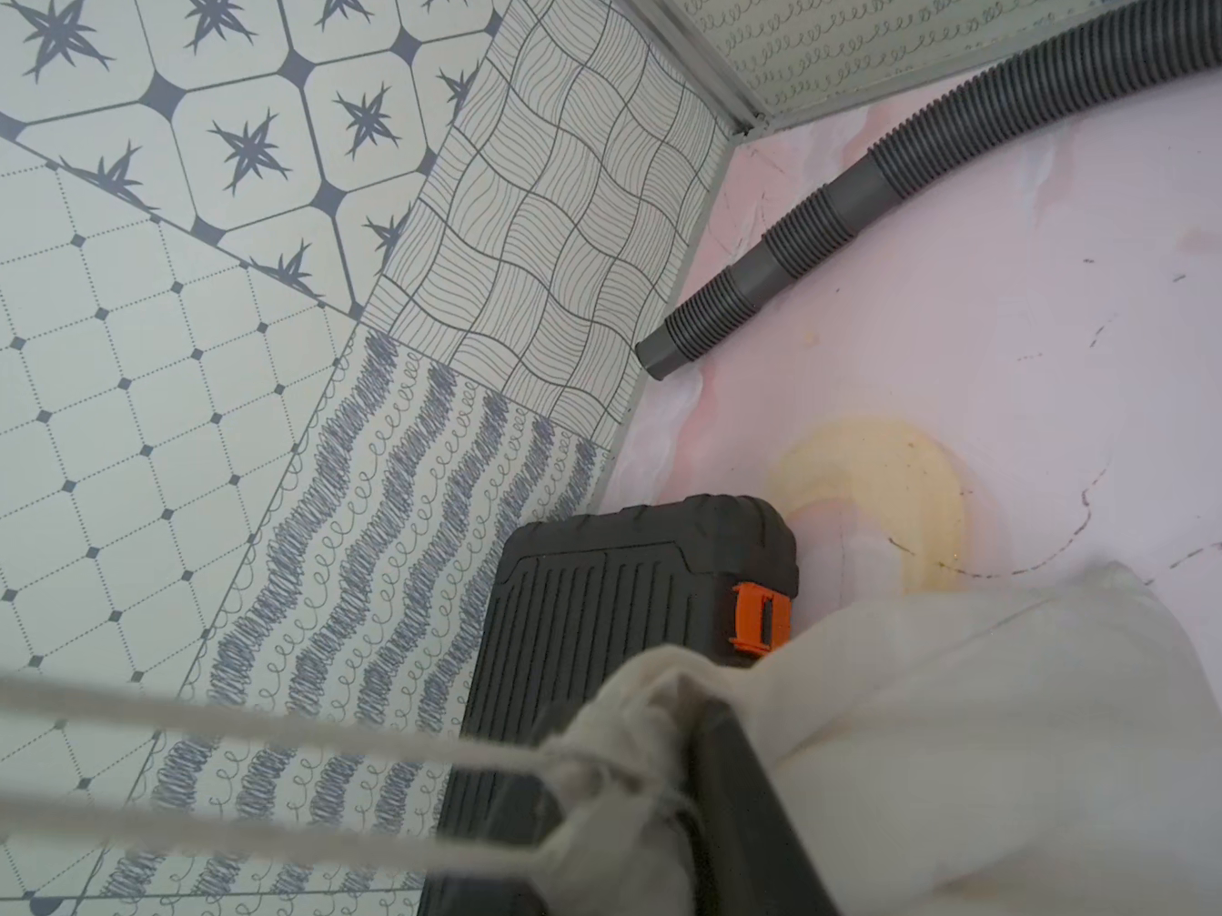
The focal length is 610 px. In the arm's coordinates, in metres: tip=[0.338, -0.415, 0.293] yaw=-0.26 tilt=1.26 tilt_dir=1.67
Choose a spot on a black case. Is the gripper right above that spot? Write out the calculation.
Black case: pixel (608, 598)
Spot straight below the gripper: (1154, 821)
Error right in the picture ≈ -0.246 m
Error up in the picture ≈ 0.128 m
Picture right, in the arm's axes = (cos(yaw), sin(yaw)) = (cos(-0.26), sin(-0.26)) = (0.966, -0.257)
Picture up, in the arm's axes = (-sin(yaw), cos(yaw)) = (0.257, 0.966)
Move = error right * picture right + error up * picture up = -0.246 * (0.966, -0.257) + 0.128 * (0.257, 0.966) = (-0.205, 0.187) m
Goal = tip + move = (0.338, -0.415) + (-0.205, 0.187) = (0.133, -0.228) m
Distance to move = sqrt((-0.205)^2 + 0.187^2) = 0.277 m
Lined up (within 0.02 m)? 0.277 >= 0.02, so no
